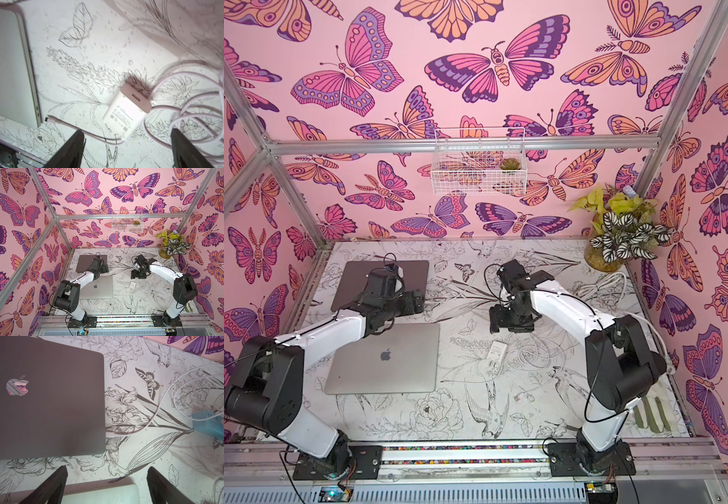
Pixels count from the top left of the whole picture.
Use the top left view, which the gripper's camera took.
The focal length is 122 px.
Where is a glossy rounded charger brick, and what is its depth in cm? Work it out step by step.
Location: (125, 111)
Edge pixels: (111, 129), (140, 93)
Size in pixels = sqrt((140 - 111)^2 + (129 - 93)^2) = 46 px
True size ≈ 6.2 cm
Depth = focal length * true size / size in pixels = 122 * 6.2 / 46 = 16.4 cm
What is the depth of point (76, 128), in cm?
23.4
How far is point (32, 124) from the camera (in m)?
0.25
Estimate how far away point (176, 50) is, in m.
0.14
